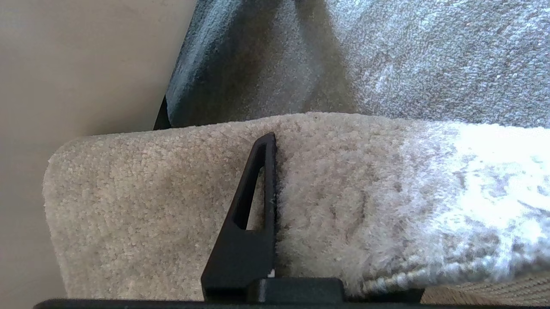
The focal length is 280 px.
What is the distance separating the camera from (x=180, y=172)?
0.151m

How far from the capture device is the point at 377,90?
30.2 cm

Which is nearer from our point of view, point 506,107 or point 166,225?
point 166,225

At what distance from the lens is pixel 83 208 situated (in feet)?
0.540

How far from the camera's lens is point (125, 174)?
0.160 m

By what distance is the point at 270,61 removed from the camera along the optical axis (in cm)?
33.9

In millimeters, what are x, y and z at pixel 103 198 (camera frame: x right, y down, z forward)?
(-101, 25, 162)

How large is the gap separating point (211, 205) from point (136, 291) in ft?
0.198

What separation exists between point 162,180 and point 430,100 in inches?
9.98

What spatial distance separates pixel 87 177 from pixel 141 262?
0.065 m

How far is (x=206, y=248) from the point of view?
141 millimetres

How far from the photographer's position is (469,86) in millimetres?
257

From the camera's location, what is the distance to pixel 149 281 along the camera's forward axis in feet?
0.476

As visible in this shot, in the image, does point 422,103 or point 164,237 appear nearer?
point 164,237

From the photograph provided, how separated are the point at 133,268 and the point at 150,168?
5.5cm

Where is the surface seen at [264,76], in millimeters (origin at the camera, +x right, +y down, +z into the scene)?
(-13, -96, 341)

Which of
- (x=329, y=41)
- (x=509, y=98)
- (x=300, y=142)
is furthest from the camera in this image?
(x=329, y=41)

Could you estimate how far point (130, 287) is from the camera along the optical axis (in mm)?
148

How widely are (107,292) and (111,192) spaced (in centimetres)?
5.5

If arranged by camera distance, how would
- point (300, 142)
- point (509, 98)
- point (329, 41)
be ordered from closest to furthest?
point (300, 142) → point (509, 98) → point (329, 41)

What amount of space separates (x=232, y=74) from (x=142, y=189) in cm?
24.1

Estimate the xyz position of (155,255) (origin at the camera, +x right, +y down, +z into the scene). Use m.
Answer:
(-0.064, 0.054, 0.148)
